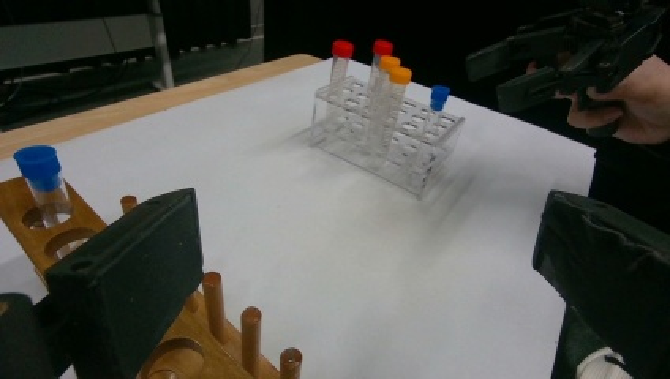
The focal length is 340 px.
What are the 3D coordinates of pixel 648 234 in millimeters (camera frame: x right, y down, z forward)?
(59, 8, 64)

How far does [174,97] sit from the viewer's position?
53.4 cm

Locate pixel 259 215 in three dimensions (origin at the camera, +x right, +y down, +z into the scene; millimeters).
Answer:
(-71, 24, 326)

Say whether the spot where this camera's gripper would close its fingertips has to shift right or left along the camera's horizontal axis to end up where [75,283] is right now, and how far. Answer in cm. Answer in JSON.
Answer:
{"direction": "left", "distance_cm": 5.1}

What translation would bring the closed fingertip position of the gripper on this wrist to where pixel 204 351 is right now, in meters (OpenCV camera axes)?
(-0.063, 0.058, 0.026)

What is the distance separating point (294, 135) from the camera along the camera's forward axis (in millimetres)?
451

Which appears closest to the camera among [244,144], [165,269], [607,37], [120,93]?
[165,269]

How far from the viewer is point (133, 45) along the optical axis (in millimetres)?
1628

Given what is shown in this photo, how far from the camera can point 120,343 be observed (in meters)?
0.061

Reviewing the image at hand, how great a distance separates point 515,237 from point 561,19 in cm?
20.8

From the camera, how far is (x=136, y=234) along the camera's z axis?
0.065 m

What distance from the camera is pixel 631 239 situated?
0.063m

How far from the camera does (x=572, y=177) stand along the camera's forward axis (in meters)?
0.451

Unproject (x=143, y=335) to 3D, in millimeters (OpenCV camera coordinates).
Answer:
(-38, 29, 67)

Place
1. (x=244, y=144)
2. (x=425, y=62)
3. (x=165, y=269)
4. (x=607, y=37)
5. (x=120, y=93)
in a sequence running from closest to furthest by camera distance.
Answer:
(x=165, y=269)
(x=607, y=37)
(x=244, y=144)
(x=425, y=62)
(x=120, y=93)

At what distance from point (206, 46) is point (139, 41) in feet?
2.695

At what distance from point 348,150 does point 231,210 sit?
0.506 feet

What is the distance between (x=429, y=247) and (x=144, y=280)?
0.285 metres

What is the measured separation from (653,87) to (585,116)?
51mm

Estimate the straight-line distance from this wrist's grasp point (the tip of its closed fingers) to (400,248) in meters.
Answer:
0.212

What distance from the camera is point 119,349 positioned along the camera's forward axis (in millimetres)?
60

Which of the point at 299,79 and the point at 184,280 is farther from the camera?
the point at 299,79

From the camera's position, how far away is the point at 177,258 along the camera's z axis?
3.08 inches

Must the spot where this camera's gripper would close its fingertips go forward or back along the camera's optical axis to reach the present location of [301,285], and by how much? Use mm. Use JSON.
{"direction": "forward", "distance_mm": 158}

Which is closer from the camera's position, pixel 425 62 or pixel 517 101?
pixel 517 101

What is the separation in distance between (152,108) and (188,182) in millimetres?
220
